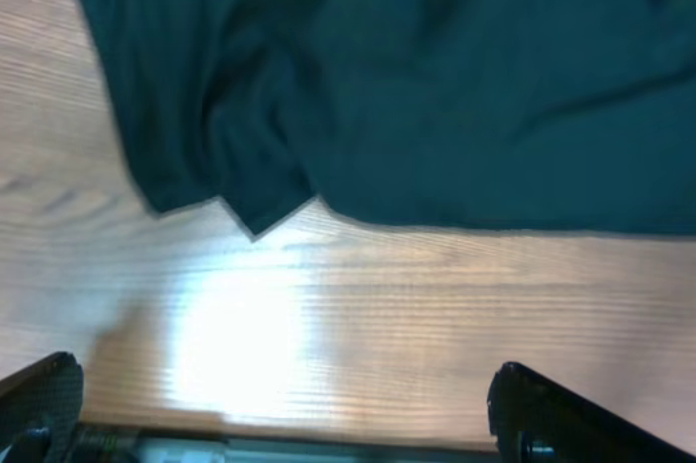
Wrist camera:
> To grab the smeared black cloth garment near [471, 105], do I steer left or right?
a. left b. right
b
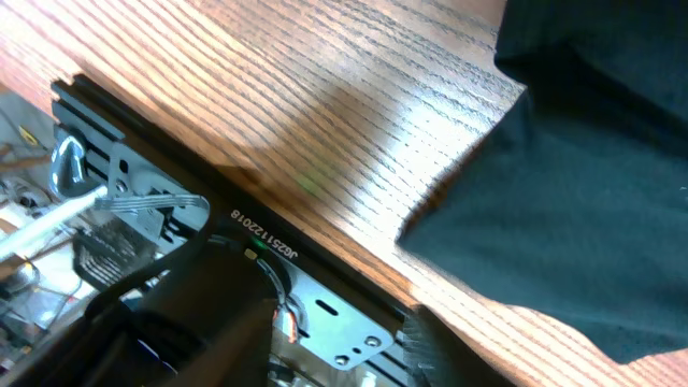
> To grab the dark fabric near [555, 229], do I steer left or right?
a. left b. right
b
